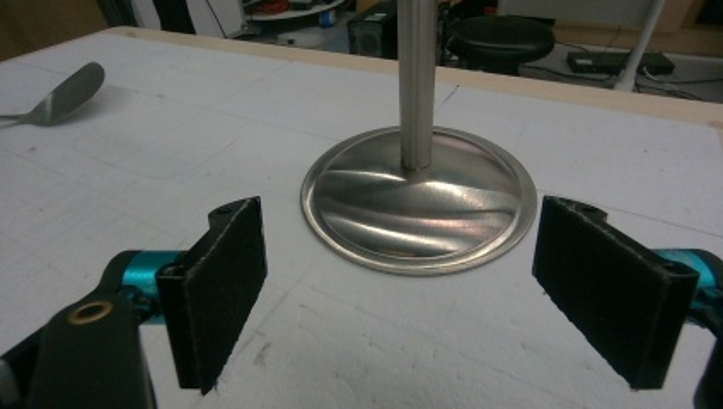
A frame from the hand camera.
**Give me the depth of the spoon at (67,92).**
Looks like 36.1cm.

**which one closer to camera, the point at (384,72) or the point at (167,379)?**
I'd say the point at (167,379).

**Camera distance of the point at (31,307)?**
Its depth is about 18.9cm.

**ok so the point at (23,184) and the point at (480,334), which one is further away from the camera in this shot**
The point at (23,184) is further away.

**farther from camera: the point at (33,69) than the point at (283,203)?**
yep

